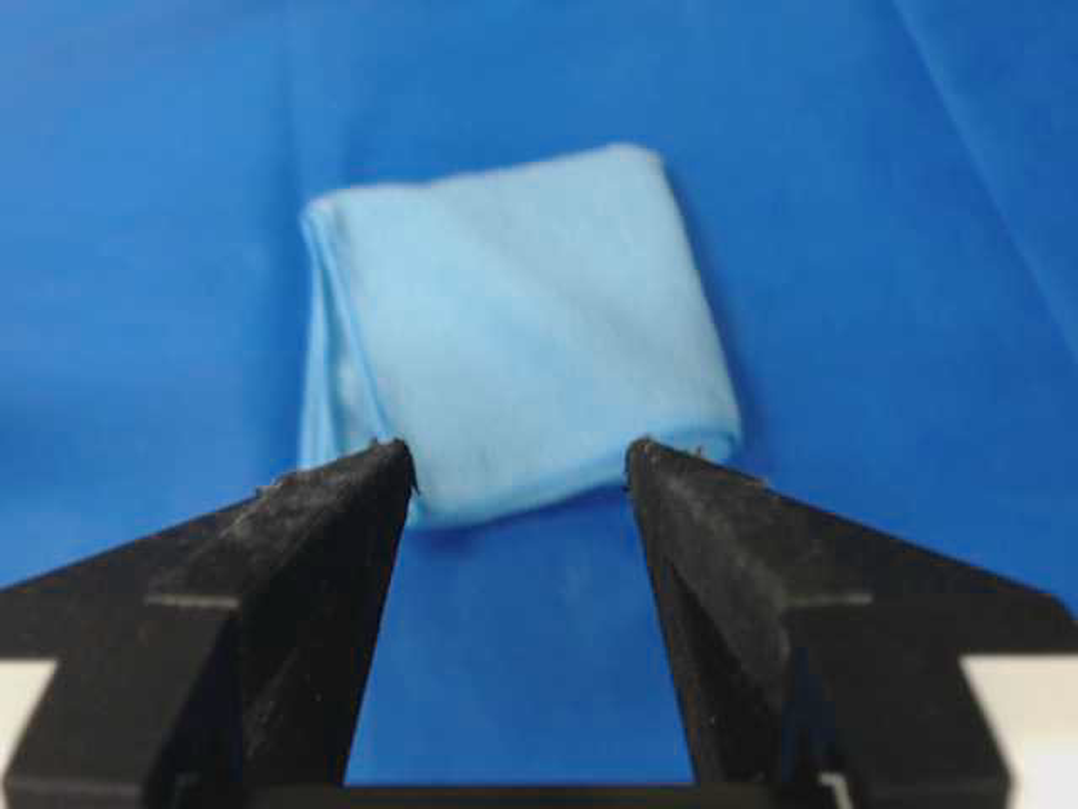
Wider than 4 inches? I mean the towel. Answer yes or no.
yes

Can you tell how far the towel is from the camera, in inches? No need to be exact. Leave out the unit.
16

